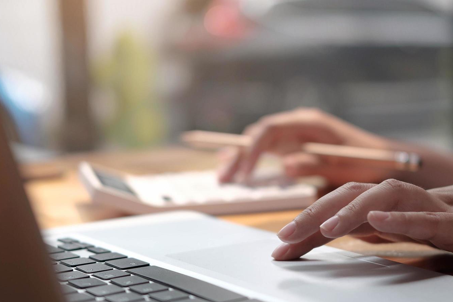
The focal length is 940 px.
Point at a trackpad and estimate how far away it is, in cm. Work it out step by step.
Location: (279, 272)
Edges: (167, 255), (386, 268)
Apparent span = √((386 − 167)² + (268 − 255)²) = 219 px
Physical span ≈ 11.3 cm
Depth = focal length × physical span / apparent span = 940 × 11.3 / 219 = 48.5 cm
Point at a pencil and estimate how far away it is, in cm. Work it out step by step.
Location: (314, 148)
Edges: (182, 136), (420, 161)
Apparent span = √((420 − 182)² + (161 − 136)²) = 239 px
Physical span ≈ 20.3 cm
Depth = focal length × physical span / apparent span = 940 × 20.3 / 239 = 79.8 cm
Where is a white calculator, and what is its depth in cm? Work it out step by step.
Location: (192, 192)
Edges: (85, 187), (315, 198)
Apparent span = √((315 − 85)² + (198 − 187)²) = 230 px
Physical span ≈ 17.6 cm
Depth = focal length × physical span / apparent span = 940 × 17.6 / 230 = 71.9 cm
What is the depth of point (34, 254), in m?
0.363
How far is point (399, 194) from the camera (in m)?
0.487
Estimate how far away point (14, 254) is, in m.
0.364
